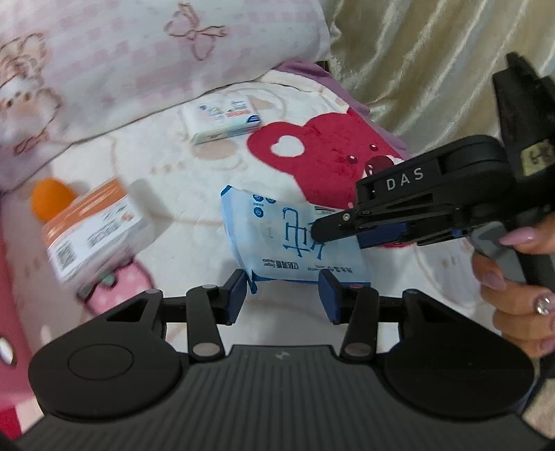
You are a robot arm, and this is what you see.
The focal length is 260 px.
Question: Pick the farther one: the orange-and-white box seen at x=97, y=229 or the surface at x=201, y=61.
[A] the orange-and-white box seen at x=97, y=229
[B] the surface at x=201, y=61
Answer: B

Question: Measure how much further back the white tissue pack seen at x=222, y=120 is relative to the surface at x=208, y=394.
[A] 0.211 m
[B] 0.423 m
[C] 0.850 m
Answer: A

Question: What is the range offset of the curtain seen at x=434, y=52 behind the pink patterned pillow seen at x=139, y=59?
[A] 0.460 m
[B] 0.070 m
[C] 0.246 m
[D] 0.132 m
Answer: C

